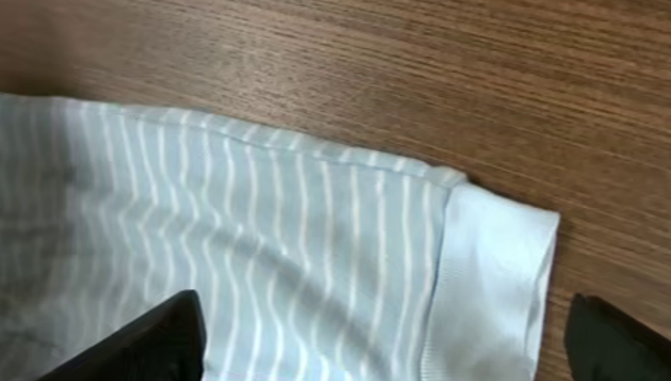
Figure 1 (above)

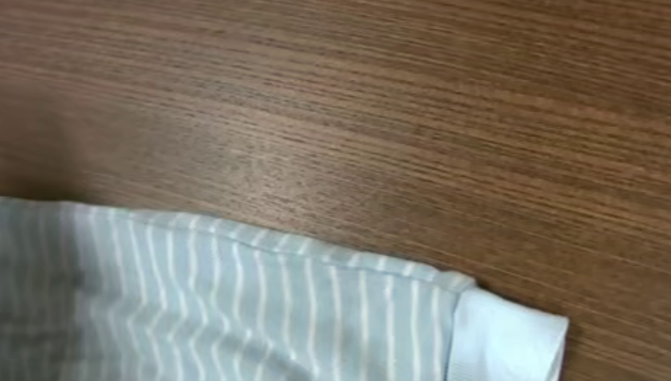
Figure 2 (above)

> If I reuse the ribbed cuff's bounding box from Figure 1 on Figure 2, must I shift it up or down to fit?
Down
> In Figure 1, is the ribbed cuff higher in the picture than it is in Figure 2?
Yes
